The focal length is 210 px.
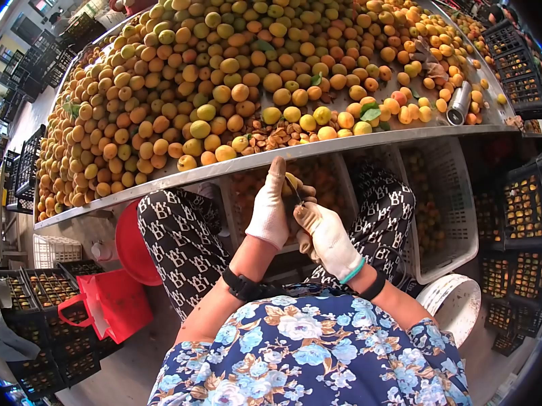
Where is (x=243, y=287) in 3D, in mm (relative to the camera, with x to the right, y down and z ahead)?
(-40, 126, 294)

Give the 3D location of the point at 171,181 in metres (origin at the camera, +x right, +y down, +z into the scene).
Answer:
(-0.205, -0.045, 0.396)

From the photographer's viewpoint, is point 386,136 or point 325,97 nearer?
point 386,136

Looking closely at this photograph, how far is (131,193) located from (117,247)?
336 mm

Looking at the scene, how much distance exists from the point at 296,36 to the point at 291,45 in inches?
1.29

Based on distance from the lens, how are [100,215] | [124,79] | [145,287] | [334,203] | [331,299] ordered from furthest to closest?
[100,215]
[145,287]
[334,203]
[124,79]
[331,299]

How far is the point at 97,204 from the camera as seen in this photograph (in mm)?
402

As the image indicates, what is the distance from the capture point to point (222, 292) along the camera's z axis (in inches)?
11.59

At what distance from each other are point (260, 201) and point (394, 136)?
0.32 m

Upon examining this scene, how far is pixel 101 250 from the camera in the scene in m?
0.60

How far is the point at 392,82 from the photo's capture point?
1.508ft

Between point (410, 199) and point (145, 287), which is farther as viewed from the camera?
point (145, 287)

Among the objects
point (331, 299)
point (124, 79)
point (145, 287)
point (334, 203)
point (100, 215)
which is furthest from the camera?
point (100, 215)

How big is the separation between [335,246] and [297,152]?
19.0cm

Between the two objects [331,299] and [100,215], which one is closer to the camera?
[331,299]

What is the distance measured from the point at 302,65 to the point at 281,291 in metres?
0.50

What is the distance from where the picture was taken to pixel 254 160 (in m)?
0.39

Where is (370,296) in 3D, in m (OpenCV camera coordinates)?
(0.156, 0.145, 0.273)

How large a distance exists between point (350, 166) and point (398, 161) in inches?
7.03

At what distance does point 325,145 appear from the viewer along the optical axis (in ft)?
1.25

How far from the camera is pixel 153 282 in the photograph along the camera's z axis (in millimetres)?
566

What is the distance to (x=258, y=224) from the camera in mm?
307

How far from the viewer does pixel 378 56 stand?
0.48 metres
